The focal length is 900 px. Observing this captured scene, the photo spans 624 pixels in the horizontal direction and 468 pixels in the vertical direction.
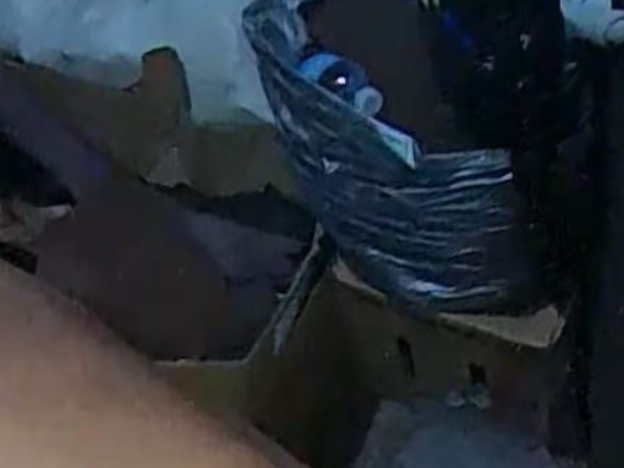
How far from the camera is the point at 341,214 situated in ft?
4.005

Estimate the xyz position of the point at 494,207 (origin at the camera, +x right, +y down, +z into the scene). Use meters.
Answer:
(0.230, -0.034, 1.126)

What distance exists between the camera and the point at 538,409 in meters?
1.302

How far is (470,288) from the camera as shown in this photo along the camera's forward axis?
121.4 cm

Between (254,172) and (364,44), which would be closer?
(364,44)

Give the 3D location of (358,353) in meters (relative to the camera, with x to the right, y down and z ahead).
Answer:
(0.071, 0.181, 1.376)

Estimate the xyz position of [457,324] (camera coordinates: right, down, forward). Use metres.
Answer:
(0.204, 0.127, 1.263)

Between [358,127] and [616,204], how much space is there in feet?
1.118

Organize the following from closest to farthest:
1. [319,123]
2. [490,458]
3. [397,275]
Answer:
[319,123] → [397,275] → [490,458]

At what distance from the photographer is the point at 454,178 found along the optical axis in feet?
3.584

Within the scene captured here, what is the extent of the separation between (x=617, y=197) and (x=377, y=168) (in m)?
0.302

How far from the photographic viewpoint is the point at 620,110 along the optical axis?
1060 mm

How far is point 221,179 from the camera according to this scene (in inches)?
60.21

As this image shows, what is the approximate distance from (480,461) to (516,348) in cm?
22.2

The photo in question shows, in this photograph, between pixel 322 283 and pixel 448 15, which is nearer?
pixel 448 15

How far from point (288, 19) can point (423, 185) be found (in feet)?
0.885

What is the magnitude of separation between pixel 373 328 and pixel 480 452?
10.04 inches

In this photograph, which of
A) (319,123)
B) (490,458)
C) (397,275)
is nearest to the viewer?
(319,123)

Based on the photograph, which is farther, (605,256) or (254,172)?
(254,172)

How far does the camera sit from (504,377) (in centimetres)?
129.6

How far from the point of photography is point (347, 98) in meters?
1.045

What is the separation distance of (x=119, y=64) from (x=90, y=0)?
0.483 ft

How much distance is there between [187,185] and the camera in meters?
1.556
